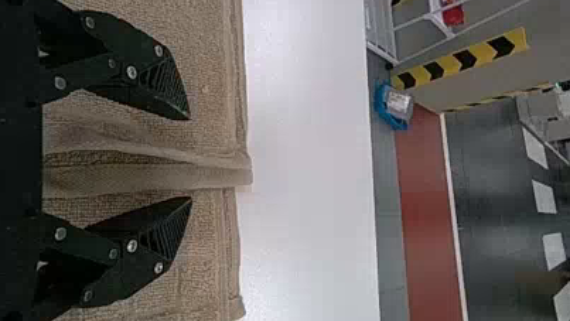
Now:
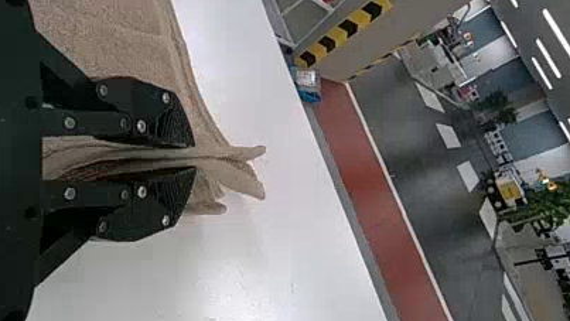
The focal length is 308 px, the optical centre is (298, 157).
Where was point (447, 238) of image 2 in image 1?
[503, 316]
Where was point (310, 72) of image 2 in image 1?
[404, 97]
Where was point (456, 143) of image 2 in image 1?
[551, 208]
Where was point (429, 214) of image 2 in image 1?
[490, 284]
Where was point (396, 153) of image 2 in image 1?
[474, 203]
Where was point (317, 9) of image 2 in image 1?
[435, 31]
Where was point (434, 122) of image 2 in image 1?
[532, 178]
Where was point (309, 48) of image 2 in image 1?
[411, 70]
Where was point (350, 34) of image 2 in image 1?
[464, 67]
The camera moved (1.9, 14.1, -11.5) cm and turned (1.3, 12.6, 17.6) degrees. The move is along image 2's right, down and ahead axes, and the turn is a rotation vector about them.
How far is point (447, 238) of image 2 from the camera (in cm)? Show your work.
Same point in image 1: (503, 316)
Lens distortion: small
With the camera's turn undone = (503, 316) rotated by (-1.3, -12.6, -17.6) degrees = (452, 253)
Disparity in y = 253 - 238 = 15 px
Pixels from centre = 253 - 157 = 96 px
Depth = (focal length * move down - pixels from centre * move ahead) / disparity = (308 * 14.1 - 96 * (-11.5)) / 15 = (4342.8 - (-1104)) / 15 = 5446.8 / 15 = 363.1 cm
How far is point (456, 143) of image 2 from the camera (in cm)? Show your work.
Same point in image 1: (551, 208)
Lens distortion: small
With the camera's turn undone = (551, 208) rotated by (-1.3, -12.6, -17.6) degrees = (458, 149)
Disparity in y = 149 - 143 = 6 px, too small to triangulate
Estimated depth: about 699.8 cm
